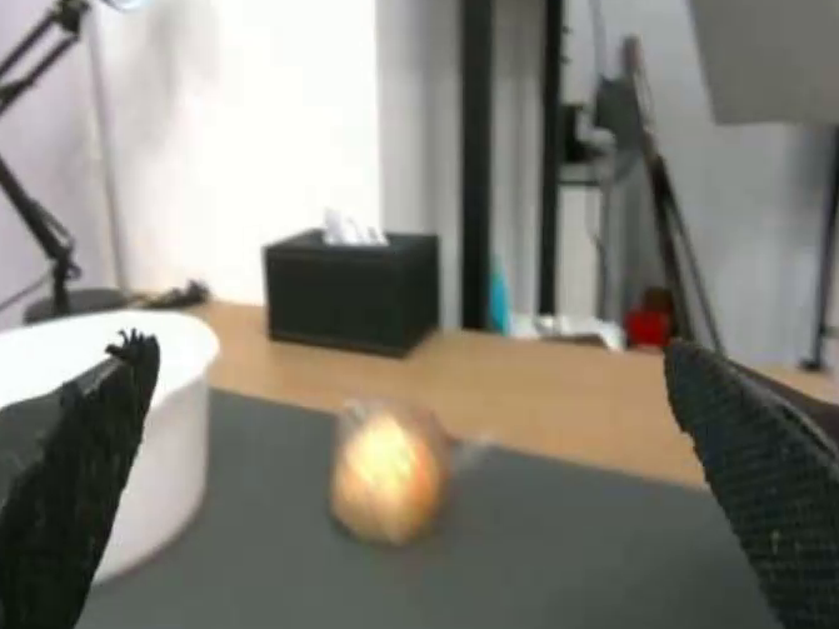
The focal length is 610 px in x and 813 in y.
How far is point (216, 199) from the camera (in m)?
0.98
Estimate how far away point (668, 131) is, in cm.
270.0
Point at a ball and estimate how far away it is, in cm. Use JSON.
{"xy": [386, 472], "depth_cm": 41.5}
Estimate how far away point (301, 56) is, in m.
0.86
